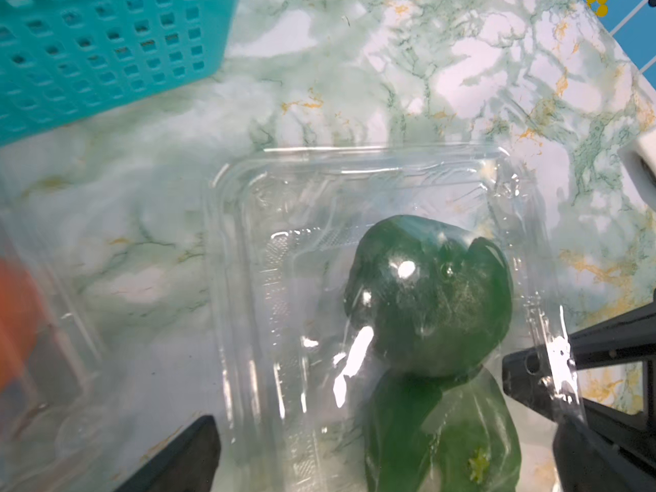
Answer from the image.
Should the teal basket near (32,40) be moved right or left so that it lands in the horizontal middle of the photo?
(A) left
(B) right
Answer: (B)
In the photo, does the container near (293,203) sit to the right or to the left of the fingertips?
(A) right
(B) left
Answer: (B)
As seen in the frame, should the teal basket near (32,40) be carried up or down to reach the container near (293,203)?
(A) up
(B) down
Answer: (B)
